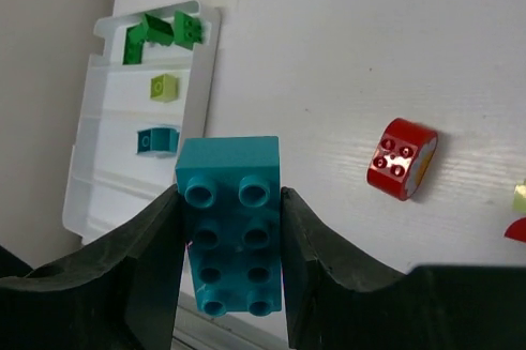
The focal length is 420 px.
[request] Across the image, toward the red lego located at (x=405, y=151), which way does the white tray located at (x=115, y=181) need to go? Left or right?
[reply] Right
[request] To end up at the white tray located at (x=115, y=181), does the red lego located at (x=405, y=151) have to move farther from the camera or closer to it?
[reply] Farther
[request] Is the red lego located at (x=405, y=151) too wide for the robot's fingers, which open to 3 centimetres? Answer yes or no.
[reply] Yes
